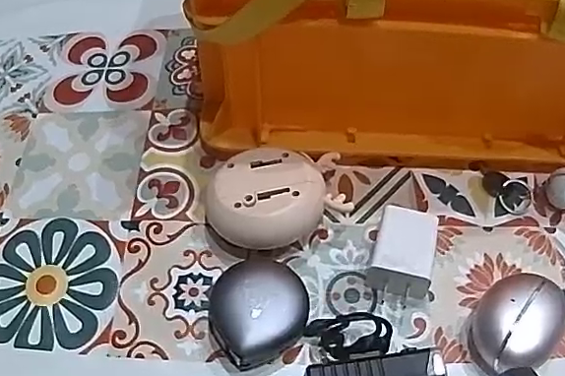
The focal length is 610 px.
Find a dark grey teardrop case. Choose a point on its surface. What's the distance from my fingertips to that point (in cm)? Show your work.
Where the fingertips would meet: at (235, 360), depth ≈ 13.1 cm
Dark grey teardrop case: at (259, 304), depth ≈ 31.5 cm
Forward = object depth − fingertip depth = 31.5 − 13.1 = 18.4 cm
Right of the fingertips ≈ 1.2 cm
Down from the fingertips ≈ 1.9 cm
Straight-line distance = √(forward² + right² + down²) = √(18.4² + 1.2² + 1.9²) = 18.5 cm
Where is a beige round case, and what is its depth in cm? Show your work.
Position in the image: (264, 197)
Opposite edges: (204, 205), (326, 195)
Apparent span = √((326 − 204)² + (205 − 195)²) = 122 px
True span ≈ 7.1 cm
Distance from the camera = focal length × true span / apparent span = 610 × 7.1 / 122 = 35.5 cm
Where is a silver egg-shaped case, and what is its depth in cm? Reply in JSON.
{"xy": [518, 322], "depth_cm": 29.5}
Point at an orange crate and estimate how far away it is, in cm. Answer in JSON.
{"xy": [401, 83], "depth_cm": 35.1}
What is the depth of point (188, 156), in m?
0.41
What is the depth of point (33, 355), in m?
0.33
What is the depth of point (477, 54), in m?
0.32
